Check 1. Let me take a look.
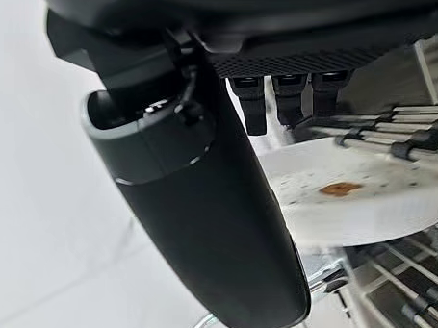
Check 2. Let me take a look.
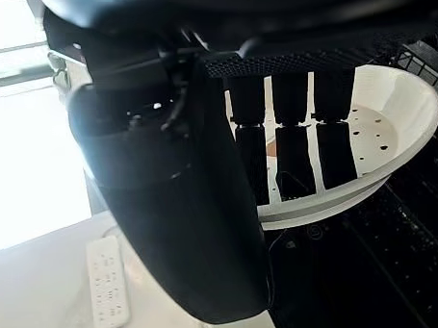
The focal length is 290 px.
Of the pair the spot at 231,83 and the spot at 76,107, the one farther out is the spot at 231,83.
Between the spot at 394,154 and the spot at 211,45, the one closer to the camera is the spot at 211,45.
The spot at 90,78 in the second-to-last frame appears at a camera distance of 20 inches.
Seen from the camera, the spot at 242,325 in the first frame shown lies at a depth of 4 inches.
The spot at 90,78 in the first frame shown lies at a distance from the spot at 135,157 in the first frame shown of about 19 inches.
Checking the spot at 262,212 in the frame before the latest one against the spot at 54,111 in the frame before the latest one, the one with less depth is the spot at 262,212 in the frame before the latest one.
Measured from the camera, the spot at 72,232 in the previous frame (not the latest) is 21 inches away.
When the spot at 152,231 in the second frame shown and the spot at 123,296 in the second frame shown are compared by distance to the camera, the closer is the spot at 152,231 in the second frame shown.
